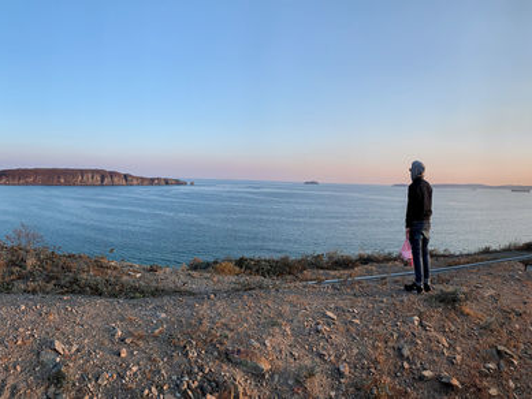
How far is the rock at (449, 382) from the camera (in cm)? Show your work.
Endpoints: (439, 377), (462, 385)
Real size ~ 29.7 cm
Size in the image = sqrt((462 - 439)**2 + (385 - 377)**2) = 24 px
Focal length ~ 340 px
Distance from the camera = focal length * real size / size in the image = 340 * 29.7 / 24 = 420.8 cm
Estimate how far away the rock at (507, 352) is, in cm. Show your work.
Endpoints: (496, 345), (515, 358)
Real size ~ 33.1 cm
Size in the image = sqrt((515 - 496)**2 + (358 - 345)**2) = 23 px
Distance from the camera = focal length * real size / size in the image = 340 * 33.1 / 23 = 489.3 cm
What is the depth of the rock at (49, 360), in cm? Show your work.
Endpoints: (38, 358), (61, 358)
Real size ~ 25.3 cm
Size in the image = 61 - 38 = 23 px
Distance from the camera = focal length * real size / size in the image = 340 * 25.3 / 23 = 374.0 cm
